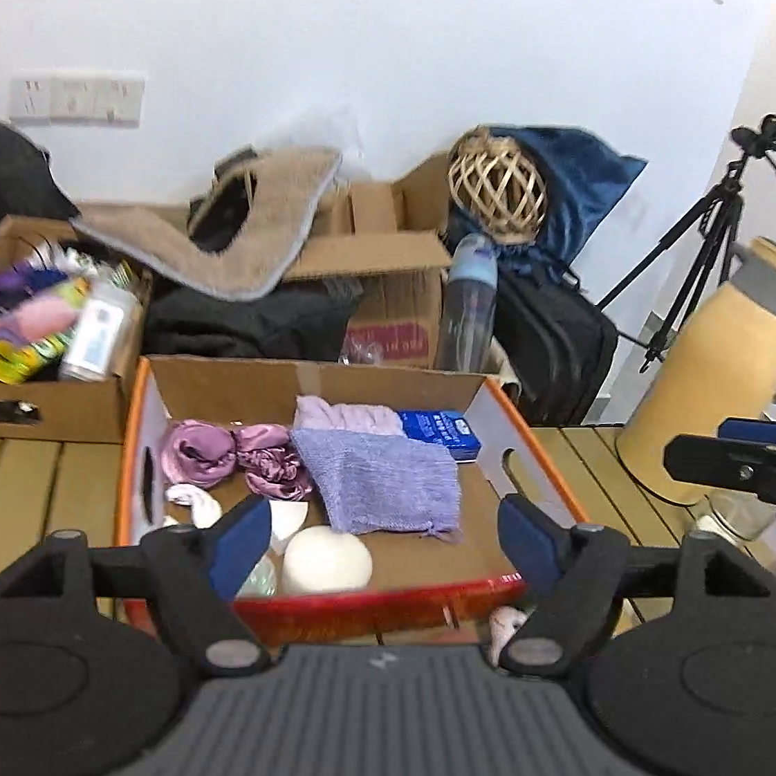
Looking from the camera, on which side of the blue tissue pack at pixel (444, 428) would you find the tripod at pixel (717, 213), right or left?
right
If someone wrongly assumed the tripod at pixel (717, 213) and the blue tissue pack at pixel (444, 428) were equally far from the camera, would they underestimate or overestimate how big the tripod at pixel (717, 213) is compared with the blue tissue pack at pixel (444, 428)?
underestimate
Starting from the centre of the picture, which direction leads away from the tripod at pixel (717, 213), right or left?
left
